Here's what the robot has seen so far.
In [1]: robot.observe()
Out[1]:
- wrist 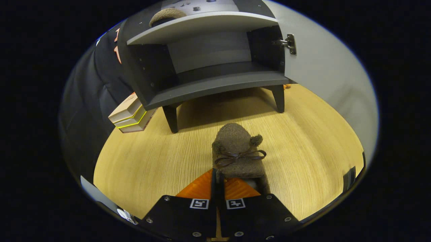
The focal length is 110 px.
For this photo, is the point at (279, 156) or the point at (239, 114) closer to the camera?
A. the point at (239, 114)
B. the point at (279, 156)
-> B.
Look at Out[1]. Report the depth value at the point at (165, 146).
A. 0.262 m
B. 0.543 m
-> A.
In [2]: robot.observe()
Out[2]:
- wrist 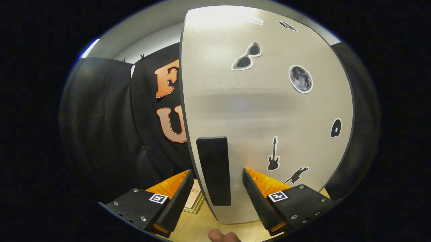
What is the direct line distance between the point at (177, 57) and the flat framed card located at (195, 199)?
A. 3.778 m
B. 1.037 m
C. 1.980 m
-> B.
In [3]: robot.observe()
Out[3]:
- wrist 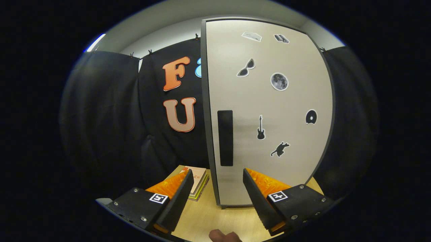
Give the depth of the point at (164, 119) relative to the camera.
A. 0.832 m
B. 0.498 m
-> A.
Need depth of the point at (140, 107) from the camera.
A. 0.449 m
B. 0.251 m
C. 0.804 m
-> C.
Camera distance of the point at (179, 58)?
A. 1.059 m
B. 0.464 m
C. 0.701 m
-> C.
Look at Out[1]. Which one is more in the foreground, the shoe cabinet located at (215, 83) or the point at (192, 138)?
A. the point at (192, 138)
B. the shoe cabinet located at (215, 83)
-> B.
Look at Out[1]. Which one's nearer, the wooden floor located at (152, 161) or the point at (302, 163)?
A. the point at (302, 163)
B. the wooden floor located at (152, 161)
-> A.
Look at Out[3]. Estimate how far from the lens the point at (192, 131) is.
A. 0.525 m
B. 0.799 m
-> B.
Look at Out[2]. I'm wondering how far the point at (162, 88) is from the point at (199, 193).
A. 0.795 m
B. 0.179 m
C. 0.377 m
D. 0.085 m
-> A.
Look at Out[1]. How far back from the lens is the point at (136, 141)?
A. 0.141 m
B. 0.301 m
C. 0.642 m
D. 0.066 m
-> B.
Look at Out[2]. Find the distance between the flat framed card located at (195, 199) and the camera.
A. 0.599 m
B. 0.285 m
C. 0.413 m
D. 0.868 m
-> C.
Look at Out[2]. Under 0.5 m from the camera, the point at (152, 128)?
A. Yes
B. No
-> B.
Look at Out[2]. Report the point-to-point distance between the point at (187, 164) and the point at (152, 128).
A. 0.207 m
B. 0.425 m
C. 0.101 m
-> B.
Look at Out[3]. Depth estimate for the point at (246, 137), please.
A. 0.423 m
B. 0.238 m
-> B.
